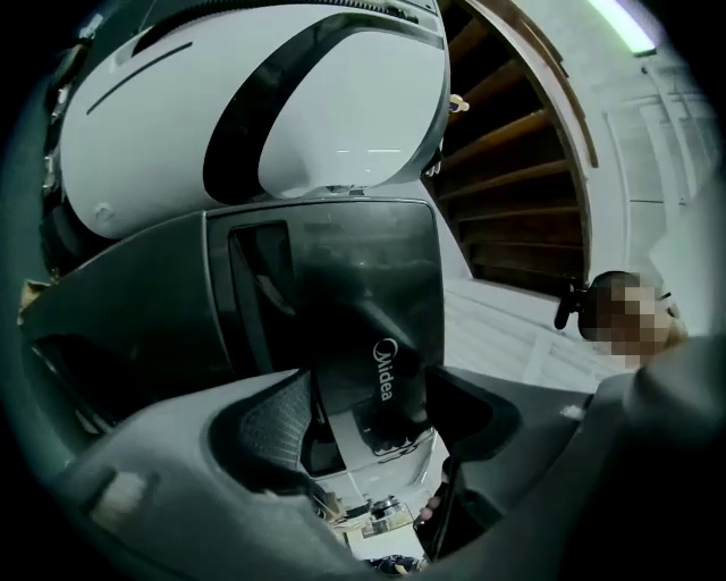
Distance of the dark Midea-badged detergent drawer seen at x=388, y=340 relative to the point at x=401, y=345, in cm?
0.9 cm.
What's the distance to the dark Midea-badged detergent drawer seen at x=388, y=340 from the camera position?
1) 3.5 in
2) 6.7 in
1
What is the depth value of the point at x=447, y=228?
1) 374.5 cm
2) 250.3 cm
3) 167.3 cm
3
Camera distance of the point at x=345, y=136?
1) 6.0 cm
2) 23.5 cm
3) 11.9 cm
2
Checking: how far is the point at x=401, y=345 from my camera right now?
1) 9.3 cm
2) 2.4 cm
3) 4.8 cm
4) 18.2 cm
1
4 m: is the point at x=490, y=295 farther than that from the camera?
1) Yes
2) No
2
